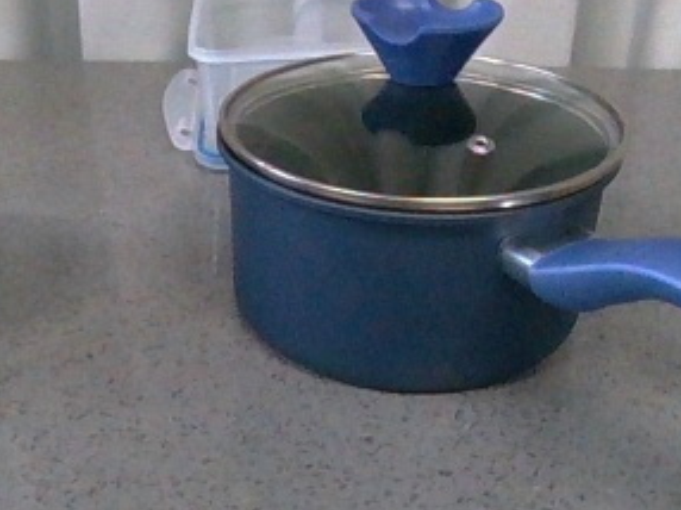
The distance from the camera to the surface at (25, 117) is 65 cm.
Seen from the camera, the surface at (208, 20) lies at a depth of 71 cm.
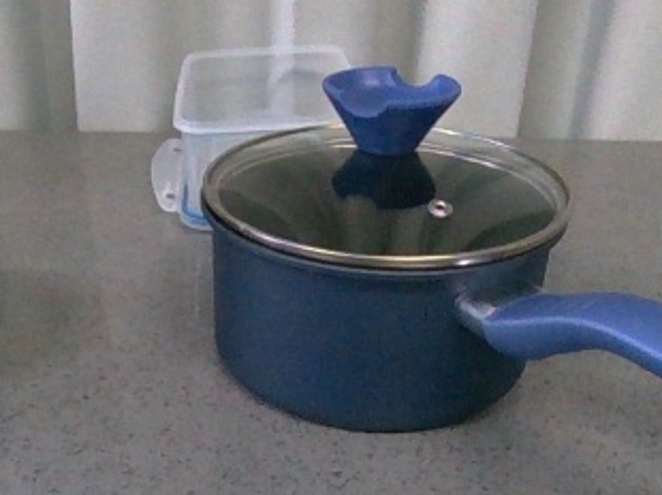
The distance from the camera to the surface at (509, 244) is 36 cm.
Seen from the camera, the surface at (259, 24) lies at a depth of 75 cm.
